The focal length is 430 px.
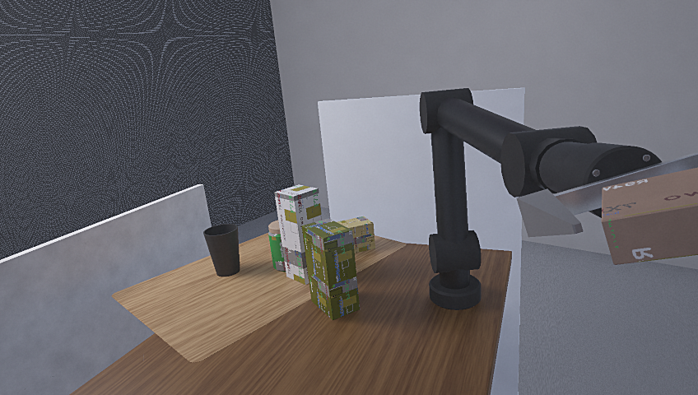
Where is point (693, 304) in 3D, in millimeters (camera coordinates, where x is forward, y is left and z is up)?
(2181, -1734, -537)

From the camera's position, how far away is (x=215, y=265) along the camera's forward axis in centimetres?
106.3

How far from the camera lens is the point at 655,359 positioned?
1828 mm

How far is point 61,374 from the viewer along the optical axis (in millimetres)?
1005

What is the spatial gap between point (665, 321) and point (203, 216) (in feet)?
7.072

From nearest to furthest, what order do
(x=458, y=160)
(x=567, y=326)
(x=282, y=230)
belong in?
(x=458, y=160) → (x=282, y=230) → (x=567, y=326)

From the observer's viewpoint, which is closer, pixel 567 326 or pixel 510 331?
pixel 510 331

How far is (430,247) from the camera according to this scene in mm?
869

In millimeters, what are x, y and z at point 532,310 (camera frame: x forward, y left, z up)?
(2256, -958, -589)

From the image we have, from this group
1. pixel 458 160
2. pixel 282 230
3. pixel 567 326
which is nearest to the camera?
pixel 458 160

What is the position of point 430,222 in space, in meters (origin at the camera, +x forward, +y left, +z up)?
(1.426, -0.270, -0.083)

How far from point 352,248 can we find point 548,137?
0.434 meters

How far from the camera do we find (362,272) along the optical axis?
102.0cm

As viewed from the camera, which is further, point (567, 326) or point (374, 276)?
point (567, 326)

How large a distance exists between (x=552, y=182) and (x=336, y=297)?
515 millimetres

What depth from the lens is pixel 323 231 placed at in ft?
2.693

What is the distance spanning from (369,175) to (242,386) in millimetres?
900

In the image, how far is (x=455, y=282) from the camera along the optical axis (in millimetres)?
833

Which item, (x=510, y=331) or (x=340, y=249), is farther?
(x=510, y=331)

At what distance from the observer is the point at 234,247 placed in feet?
3.469

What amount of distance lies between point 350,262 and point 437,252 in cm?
16.6

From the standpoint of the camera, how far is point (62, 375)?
100.7cm

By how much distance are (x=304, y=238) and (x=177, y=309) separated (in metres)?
0.330
